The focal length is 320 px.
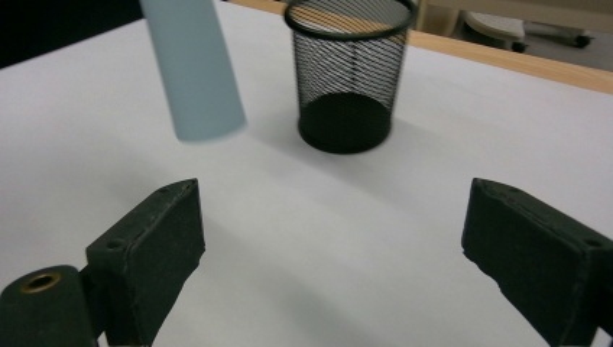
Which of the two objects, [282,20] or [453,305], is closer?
[453,305]

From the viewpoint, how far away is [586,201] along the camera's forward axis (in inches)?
8.25

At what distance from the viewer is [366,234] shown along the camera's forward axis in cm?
20.1

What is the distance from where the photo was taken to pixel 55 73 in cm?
38.2

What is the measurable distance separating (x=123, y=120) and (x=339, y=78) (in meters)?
0.22

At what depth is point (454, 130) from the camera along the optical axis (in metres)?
0.27

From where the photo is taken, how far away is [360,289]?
17.7 cm

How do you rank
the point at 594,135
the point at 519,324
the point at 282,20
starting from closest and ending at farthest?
the point at 519,324 < the point at 594,135 < the point at 282,20

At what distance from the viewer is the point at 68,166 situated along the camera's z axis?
26.1cm

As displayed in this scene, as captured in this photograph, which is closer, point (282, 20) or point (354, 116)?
point (354, 116)

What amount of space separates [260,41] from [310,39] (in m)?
0.25

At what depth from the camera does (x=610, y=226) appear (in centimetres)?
19.6

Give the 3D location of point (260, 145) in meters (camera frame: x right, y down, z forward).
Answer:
(-0.038, -0.024, 0.268)

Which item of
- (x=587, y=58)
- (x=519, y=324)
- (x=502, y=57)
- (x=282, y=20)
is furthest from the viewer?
(x=587, y=58)

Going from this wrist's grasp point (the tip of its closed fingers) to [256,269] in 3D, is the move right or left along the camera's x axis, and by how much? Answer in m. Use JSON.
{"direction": "left", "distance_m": 0.038}

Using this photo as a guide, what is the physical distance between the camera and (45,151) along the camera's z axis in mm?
278

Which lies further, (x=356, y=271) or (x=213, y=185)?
(x=213, y=185)

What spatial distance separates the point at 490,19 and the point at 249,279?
198.2cm

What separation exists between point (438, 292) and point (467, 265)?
0.087 ft

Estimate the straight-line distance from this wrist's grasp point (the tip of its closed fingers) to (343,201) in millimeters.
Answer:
111

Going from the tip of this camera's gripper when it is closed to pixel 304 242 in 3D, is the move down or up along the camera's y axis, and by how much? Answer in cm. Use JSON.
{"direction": "down", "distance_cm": 3.7}

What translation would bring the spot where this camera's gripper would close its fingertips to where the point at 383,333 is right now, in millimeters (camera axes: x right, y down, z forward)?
(31, 76, 48)

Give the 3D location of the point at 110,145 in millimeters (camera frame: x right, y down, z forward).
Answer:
(-174, -25, 279)

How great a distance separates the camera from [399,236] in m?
0.20

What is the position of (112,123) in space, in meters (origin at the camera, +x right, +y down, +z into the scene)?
(-0.188, -0.048, 0.302)

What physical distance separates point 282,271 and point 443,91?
23.9cm

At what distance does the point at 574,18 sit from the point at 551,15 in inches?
2.63
